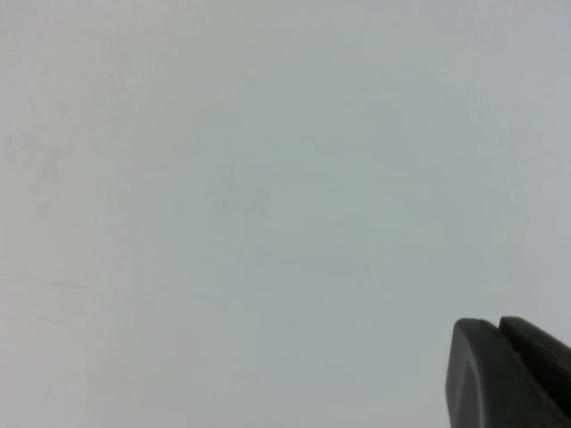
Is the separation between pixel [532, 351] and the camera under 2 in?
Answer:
no
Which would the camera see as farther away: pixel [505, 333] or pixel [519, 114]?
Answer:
Pixel [519, 114], I'd say.
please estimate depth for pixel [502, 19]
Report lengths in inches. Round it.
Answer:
About 12 in.
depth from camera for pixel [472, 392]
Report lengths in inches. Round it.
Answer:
It's about 4 in away.
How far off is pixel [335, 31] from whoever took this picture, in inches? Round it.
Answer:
Its depth is about 12 in.
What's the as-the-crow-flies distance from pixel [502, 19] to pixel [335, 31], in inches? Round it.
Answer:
approx 4 in
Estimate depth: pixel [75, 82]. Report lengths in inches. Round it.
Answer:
Roughly 12 in from the viewpoint.
